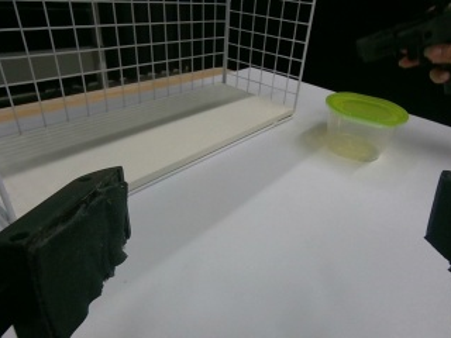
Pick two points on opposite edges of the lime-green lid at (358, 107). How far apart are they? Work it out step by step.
Physical size ≈ 10.1 cm
Edges: (326, 100), (408, 118)
Size in pixels = sqrt((408 - 326)^2 + (118 - 100)^2) = 84 px
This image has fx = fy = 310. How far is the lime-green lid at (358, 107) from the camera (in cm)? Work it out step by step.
Distance from the camera = focal length * physical size / size in pixels = 310 * 10.1 / 84 = 37.3 cm
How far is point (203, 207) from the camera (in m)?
0.281
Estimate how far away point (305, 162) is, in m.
0.376
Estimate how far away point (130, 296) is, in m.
0.197
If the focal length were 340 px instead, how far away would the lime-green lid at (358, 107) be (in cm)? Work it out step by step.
Distance from the camera = focal length * physical size / size in pixels = 340 * 10.1 / 84 = 40.9 cm
